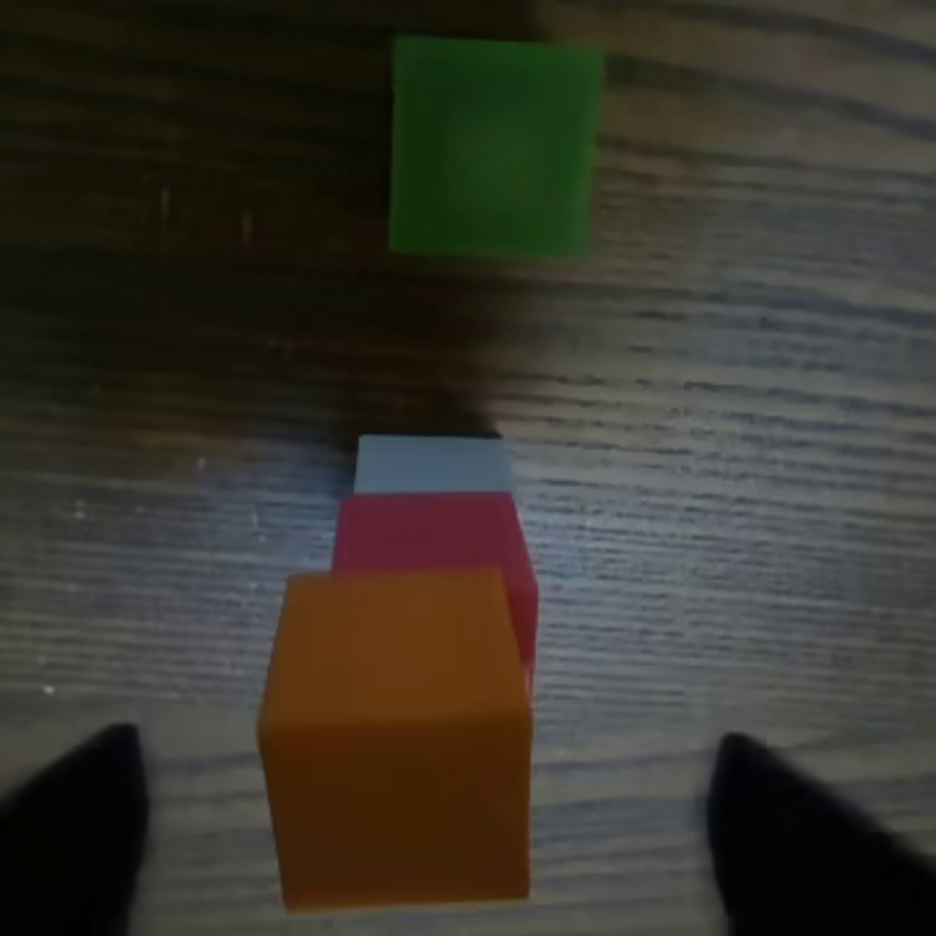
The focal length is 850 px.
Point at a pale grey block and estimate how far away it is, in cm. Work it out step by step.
Location: (409, 464)
Opposite edges: (357, 464), (508, 464)
Size in the image = 508 − 357 = 151 px
True size ≈ 2.6 cm
Distance = focal length × true size / size in the image = 850 × 2.6 / 151 = 14.6 cm
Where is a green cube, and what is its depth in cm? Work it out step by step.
Location: (495, 100)
Opposite edges: (394, 143), (594, 152)
Size in the image = √((594 − 394)² + (152 − 143)²) = 200 px
True size ≈ 2.6 cm
Distance = focal length × true size / size in the image = 850 × 2.6 / 200 = 11.1 cm
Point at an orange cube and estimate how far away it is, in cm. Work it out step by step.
Location: (396, 716)
Opposite edges: (261, 744), (529, 734)
Size in the image = √((529 − 261)² + (744 − 734)²) = 268 px
True size ≈ 2.5 cm
Distance = focal length × true size / size in the image = 850 × 2.5 / 268 = 7.9 cm
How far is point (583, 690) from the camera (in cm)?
17.2
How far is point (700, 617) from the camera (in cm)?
16.6
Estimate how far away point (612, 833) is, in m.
0.19
